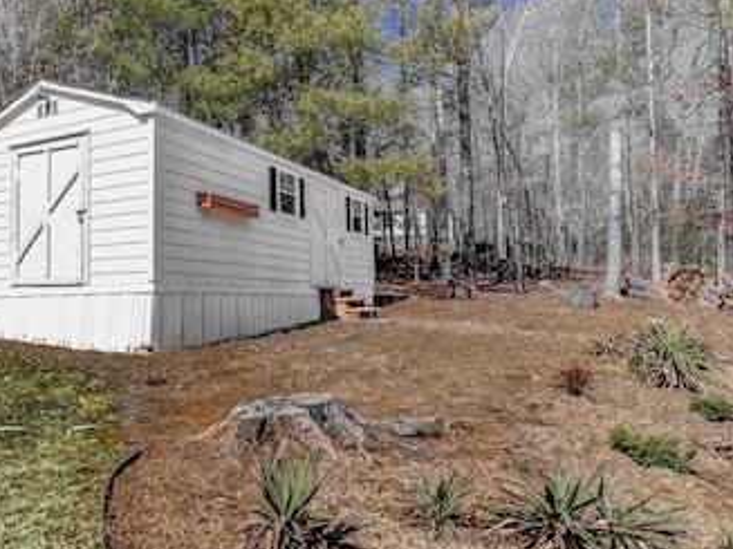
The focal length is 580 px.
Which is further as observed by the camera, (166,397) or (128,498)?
(166,397)

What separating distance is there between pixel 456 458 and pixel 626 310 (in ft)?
27.5

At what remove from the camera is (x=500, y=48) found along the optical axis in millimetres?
19532

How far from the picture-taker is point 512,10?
19155 mm

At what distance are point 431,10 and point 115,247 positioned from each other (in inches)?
336

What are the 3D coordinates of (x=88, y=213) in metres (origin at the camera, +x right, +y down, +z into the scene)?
(-3.17, -0.68, 6.19)

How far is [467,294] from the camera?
12.5m

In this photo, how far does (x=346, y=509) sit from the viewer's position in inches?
98.2

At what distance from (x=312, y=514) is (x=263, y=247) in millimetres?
6176

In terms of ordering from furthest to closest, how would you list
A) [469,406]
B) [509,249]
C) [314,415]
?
1. [509,249]
2. [469,406]
3. [314,415]

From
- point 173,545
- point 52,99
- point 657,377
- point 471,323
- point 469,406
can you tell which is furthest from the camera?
point 471,323

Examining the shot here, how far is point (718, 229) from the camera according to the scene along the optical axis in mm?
12969

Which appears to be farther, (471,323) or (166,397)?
(471,323)

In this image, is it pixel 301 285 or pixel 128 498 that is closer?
pixel 128 498

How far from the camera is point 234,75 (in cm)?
1215

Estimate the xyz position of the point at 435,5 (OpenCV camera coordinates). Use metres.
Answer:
(1.23, -5.28, 11.91)

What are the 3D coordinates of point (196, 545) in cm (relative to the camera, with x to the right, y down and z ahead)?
(-68, 106, 220)

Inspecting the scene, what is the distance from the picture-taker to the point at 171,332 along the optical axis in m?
6.28

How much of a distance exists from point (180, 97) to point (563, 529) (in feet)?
41.7

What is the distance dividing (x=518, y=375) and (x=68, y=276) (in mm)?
4883

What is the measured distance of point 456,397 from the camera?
4481 mm

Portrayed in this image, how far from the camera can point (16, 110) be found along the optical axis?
21.5 feet

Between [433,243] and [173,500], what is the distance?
14.0m
